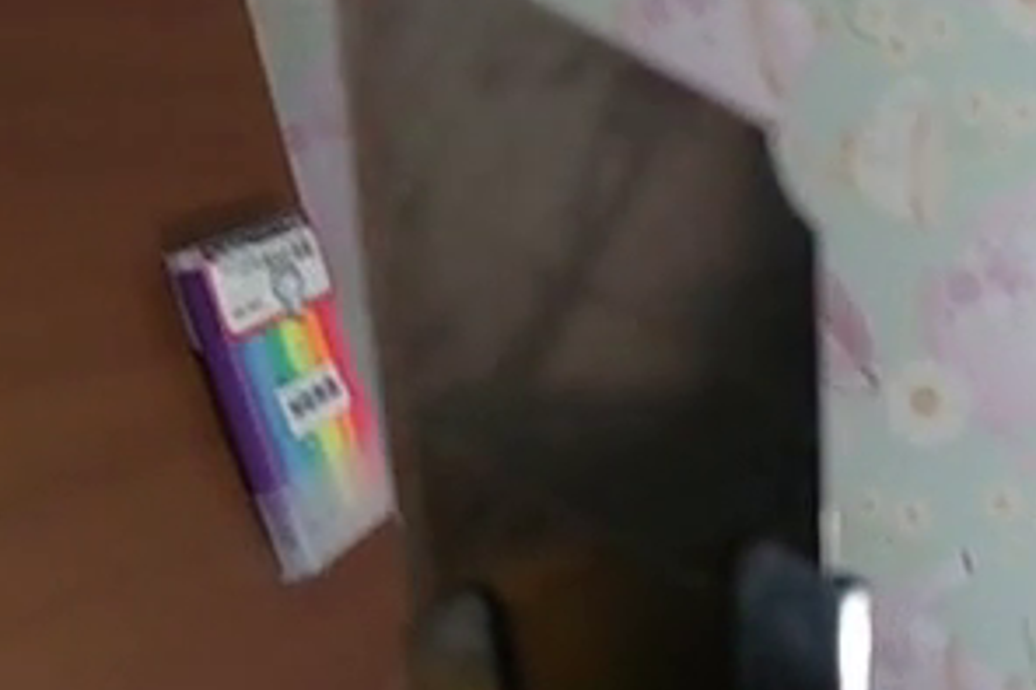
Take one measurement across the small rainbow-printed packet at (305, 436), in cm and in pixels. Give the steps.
Real span ≈ 13.7 cm
Opposite edges: (234, 233), (345, 550)
Span in the image = √((345 - 234)² + (550 - 233)²) = 336 px
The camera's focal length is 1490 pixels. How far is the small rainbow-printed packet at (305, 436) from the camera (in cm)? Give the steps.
Distance from the camera = focal length · real span / span in the image = 1490 · 13.7 / 336 = 60.8 cm
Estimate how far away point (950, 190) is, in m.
0.657
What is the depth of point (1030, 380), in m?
0.652
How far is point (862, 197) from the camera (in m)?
0.667
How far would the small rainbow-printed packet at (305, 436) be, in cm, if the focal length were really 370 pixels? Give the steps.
Distance from the camera = focal length · real span / span in the image = 370 · 13.7 / 336 = 15.1 cm
